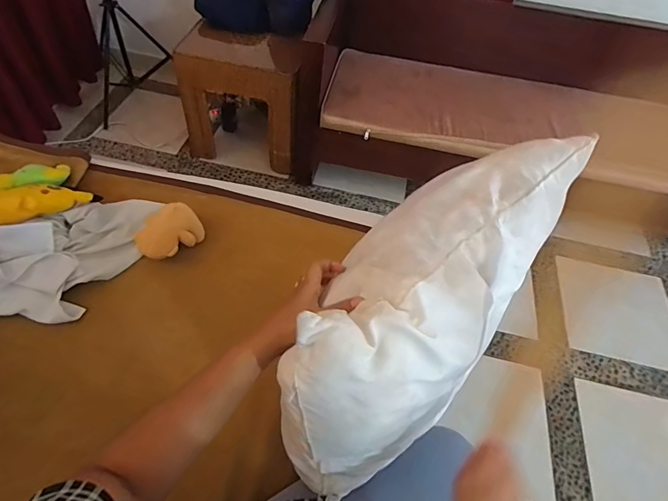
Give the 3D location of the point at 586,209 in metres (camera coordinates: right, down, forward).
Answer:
(1.057, -0.171, 1.753)

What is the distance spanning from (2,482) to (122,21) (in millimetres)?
1868

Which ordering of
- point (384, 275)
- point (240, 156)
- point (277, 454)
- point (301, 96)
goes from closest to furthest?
point (384, 275), point (277, 454), point (301, 96), point (240, 156)

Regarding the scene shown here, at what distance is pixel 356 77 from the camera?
1.604 m

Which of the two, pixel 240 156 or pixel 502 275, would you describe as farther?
pixel 240 156

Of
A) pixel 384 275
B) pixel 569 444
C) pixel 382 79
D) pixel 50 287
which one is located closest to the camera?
pixel 384 275

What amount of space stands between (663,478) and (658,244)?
0.949m

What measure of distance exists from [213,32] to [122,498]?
163.2 cm

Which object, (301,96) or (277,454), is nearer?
(277,454)

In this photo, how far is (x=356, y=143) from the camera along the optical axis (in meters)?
1.521

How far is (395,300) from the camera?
1.426 feet

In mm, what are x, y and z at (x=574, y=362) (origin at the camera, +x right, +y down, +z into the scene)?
(793, 371, 1380)

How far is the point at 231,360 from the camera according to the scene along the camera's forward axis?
44.5cm

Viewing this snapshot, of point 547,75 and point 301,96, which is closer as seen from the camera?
point 301,96

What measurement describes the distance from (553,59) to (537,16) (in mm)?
181

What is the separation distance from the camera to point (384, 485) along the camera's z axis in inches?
21.71

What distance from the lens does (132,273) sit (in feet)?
2.561

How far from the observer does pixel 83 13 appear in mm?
1861

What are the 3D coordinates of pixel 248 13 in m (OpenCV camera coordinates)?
(-0.340, -0.940, 1.611)

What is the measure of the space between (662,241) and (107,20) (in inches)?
99.77

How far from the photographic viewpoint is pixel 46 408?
0.631m

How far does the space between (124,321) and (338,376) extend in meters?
0.524

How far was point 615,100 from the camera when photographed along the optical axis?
1.745 metres
